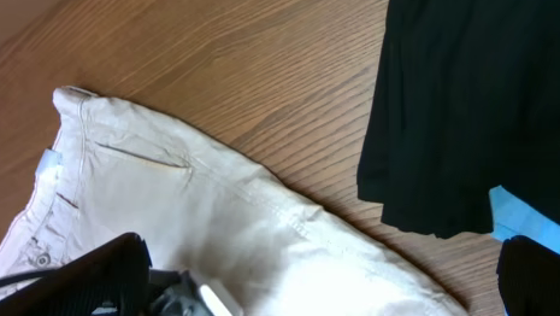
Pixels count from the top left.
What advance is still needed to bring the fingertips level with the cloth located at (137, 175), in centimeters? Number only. 32.7
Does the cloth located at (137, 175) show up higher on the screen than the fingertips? yes
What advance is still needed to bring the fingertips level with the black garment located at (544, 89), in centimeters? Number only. 21.7
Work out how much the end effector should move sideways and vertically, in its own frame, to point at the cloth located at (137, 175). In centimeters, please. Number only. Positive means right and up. [-22.8, -19.5]
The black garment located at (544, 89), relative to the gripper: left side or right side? right
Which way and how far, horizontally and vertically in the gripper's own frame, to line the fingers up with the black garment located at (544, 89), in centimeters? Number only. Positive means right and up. [17.4, -4.0]
